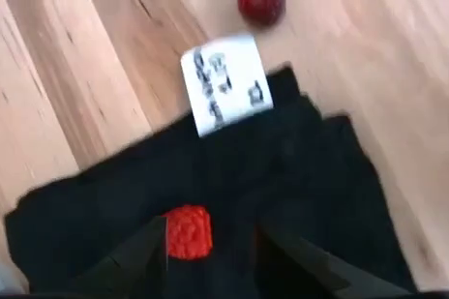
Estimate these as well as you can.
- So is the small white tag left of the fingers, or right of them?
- Right.
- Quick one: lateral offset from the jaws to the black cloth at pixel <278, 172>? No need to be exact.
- Right by 3 centimetres.
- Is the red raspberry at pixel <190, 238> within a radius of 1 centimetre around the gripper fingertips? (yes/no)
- No.
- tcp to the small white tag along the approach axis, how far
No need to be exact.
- Around 5 centimetres.
